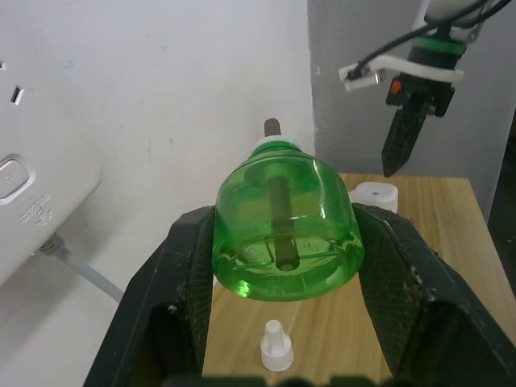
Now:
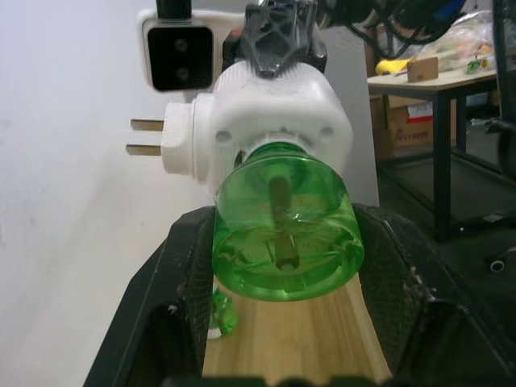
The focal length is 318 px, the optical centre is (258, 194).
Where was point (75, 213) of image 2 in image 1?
[201, 141]
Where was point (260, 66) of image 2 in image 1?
moved
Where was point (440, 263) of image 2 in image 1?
on the gripper
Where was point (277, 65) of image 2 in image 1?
moved
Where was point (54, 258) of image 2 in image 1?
[181, 179]
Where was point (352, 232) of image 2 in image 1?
on the gripper
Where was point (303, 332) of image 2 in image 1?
hidden
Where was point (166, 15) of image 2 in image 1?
out of view
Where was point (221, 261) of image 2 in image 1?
on the gripper
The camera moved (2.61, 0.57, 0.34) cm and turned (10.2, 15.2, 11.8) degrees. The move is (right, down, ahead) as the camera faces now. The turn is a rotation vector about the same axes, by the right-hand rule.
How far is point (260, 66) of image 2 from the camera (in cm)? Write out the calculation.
Match in image 1: it moved, so can't triangulate
Depth ≈ 11.2 cm
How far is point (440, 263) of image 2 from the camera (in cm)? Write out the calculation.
Match in image 1: it moves with the camera, so can't triangulate
Depth ≈ 6.4 cm
